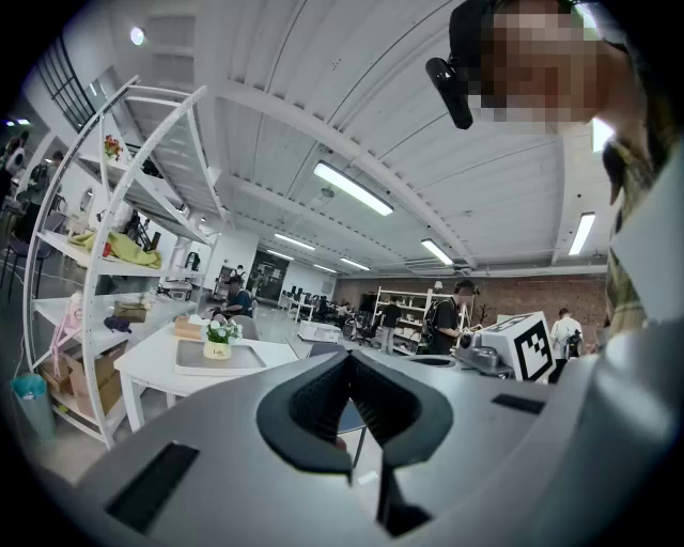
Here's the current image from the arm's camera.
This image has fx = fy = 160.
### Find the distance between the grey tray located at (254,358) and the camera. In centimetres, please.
69.8 cm or so.

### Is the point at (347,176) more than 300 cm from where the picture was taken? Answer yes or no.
No.

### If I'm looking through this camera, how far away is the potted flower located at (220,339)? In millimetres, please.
About 569 mm from the camera.

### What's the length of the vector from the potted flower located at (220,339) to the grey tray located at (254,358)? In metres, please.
I get 0.211 m.

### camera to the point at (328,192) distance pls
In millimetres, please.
Its depth is about 2090 mm.

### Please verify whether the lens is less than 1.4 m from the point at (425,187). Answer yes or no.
No.

